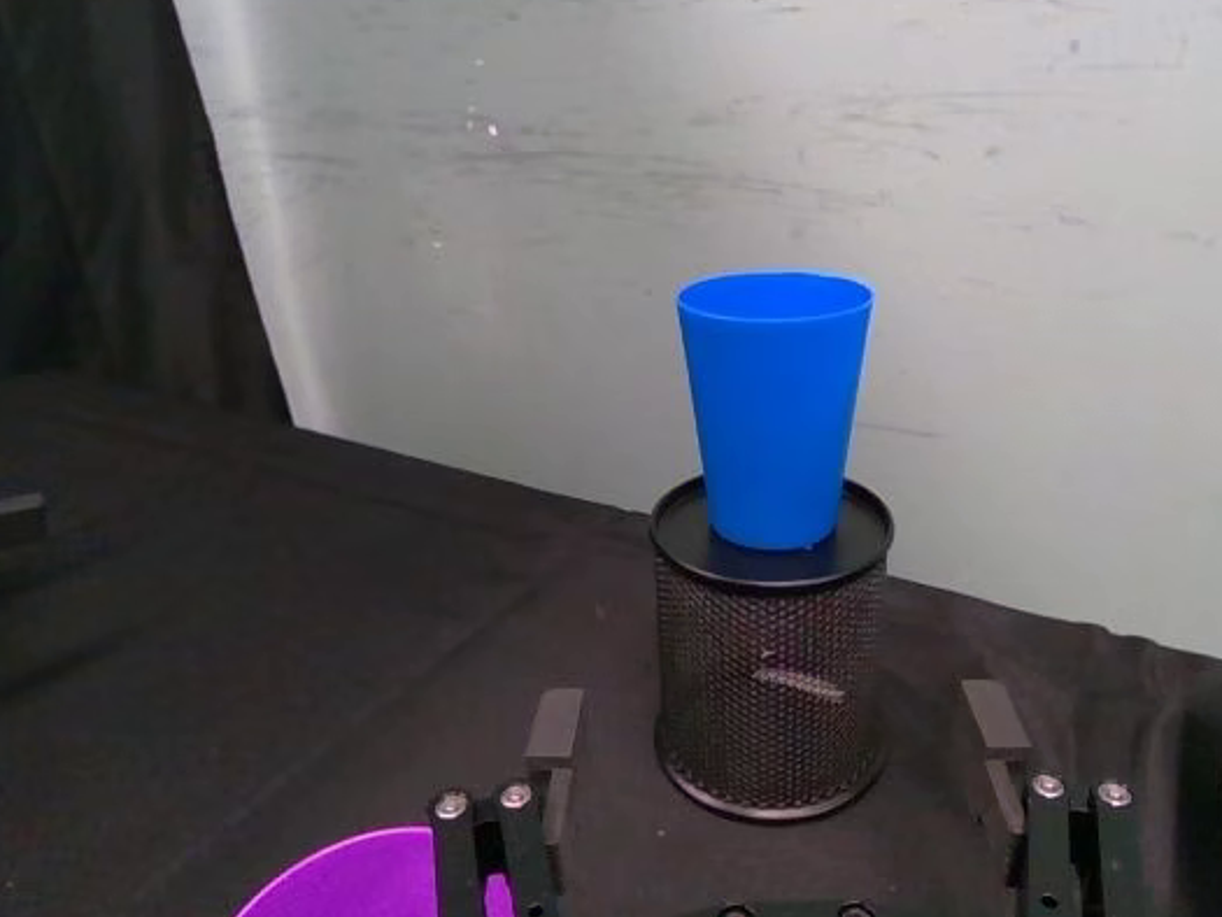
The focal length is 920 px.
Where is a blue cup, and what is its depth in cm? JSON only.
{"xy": [771, 340], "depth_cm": 26.5}
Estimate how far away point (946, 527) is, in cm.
77.6
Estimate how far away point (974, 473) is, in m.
0.747
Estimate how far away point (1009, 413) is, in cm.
71.5
